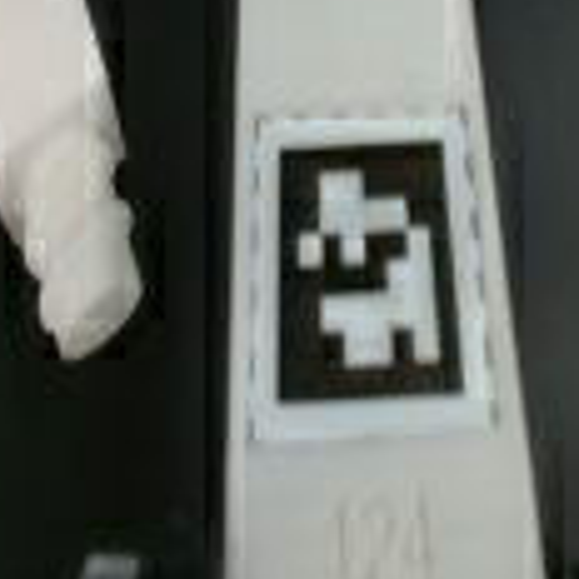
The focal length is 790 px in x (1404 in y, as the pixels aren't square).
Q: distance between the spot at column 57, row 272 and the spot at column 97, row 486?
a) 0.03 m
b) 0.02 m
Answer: a
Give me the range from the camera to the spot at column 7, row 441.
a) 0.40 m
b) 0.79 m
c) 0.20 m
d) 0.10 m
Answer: c
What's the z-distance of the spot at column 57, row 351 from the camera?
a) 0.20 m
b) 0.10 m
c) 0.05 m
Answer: a
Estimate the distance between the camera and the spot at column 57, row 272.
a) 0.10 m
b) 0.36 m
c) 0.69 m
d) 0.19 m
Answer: d
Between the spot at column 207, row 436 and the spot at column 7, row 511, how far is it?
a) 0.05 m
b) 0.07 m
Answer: a
